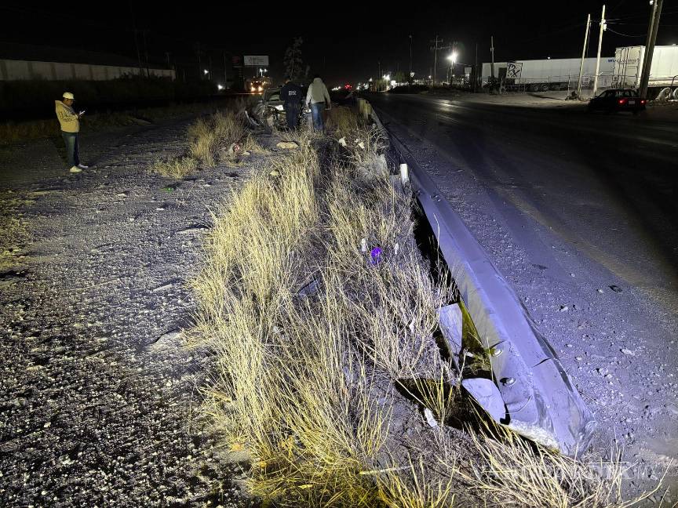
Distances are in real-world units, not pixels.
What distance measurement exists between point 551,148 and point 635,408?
998 cm

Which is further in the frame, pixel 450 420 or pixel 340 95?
pixel 340 95

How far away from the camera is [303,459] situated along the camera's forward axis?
229 centimetres

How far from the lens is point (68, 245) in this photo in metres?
5.54

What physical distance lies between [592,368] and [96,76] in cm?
6408

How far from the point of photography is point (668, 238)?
5.00 m

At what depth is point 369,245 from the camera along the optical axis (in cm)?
440

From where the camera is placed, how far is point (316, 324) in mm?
3090

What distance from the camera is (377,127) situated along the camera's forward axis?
11438 mm

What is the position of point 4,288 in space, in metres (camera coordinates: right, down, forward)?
(-3.18, 0.32, 4.37)

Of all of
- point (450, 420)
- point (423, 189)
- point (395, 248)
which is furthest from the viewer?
point (423, 189)

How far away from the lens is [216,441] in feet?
8.11

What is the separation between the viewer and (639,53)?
42.2m

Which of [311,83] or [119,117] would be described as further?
[119,117]

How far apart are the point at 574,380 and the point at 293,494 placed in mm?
1832

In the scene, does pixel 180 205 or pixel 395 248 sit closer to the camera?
pixel 395 248

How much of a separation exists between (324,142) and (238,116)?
7771 millimetres

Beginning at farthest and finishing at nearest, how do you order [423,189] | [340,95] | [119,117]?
1. [340,95]
2. [119,117]
3. [423,189]

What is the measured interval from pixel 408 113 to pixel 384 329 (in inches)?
919

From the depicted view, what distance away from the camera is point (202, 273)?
4.38 metres

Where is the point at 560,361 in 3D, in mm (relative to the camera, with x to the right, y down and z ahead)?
(1437, 694, 2982)

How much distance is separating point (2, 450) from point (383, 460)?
202 centimetres

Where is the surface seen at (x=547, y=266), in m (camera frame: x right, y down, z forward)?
(2.00, 0.12, 4.41)
